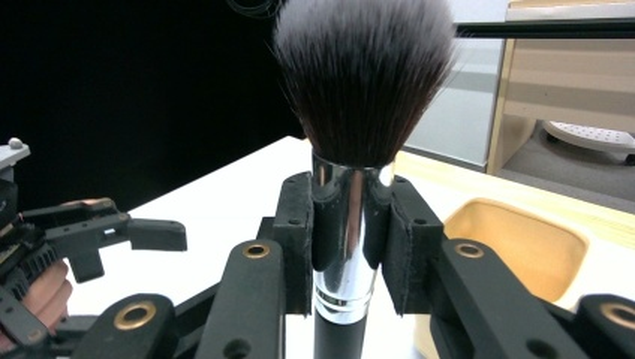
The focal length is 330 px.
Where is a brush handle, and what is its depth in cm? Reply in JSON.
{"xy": [337, 338], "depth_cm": 11.4}
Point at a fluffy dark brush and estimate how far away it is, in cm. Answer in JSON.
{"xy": [363, 50], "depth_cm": 6.4}
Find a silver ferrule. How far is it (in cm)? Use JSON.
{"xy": [351, 190], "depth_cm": 8.1}
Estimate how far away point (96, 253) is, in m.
0.23
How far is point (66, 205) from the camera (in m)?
0.23
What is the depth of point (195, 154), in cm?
139.2
